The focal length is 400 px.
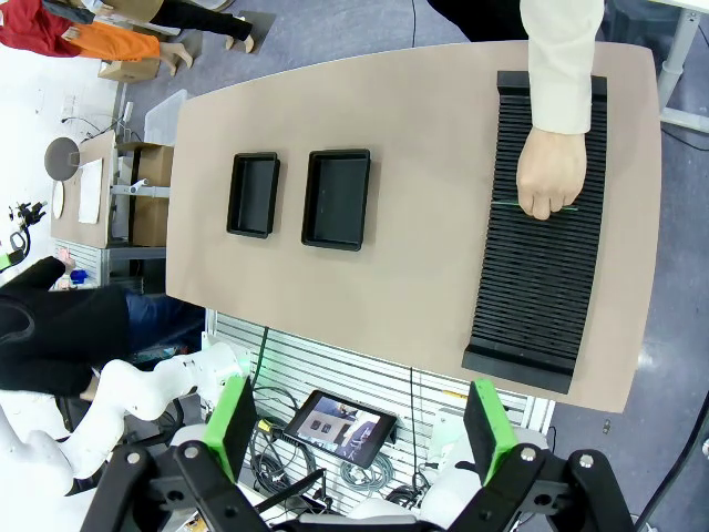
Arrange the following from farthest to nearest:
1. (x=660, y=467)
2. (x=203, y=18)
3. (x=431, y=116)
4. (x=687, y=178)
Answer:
(x=203, y=18), (x=660, y=467), (x=687, y=178), (x=431, y=116)

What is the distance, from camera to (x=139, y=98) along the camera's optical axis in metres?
2.826

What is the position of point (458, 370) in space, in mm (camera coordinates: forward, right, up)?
(662, 180, -165)

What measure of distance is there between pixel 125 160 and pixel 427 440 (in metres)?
2.419

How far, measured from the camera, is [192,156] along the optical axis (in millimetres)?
1028

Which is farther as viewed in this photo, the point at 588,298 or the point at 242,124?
the point at 242,124

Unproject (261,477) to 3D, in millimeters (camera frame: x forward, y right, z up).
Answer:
(1148, -300, -651)

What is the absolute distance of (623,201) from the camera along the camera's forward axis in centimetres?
49.7

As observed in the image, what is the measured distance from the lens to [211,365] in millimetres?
1087

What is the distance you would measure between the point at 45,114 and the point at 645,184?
12.597 feet

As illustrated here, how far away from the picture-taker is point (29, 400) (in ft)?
7.374

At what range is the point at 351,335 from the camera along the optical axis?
77.7cm

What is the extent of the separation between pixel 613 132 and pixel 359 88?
0.482 metres

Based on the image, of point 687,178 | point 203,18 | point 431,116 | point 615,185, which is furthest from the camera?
point 203,18

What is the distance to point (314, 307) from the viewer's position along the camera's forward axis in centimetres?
82.4

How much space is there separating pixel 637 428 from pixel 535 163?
4.522ft

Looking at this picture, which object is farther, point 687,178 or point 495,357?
point 687,178

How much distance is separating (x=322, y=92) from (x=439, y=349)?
0.571m

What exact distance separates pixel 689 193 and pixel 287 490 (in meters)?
1.620

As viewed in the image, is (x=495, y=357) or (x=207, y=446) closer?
(x=207, y=446)

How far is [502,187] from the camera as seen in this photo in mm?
585

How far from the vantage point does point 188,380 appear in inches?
40.25

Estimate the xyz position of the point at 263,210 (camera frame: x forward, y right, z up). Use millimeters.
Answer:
(882, -209, 151)
